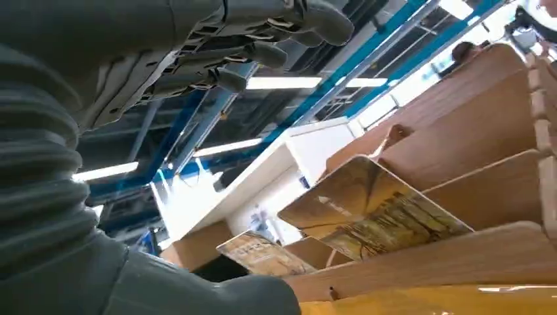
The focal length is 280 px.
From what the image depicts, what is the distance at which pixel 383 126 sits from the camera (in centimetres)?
25.0

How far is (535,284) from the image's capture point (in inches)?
3.13

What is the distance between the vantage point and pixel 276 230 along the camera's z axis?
2.818ft

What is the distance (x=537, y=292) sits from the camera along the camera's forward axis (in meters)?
0.08

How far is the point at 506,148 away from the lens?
159 millimetres

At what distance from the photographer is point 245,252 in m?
0.17

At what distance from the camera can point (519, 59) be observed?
15.5cm
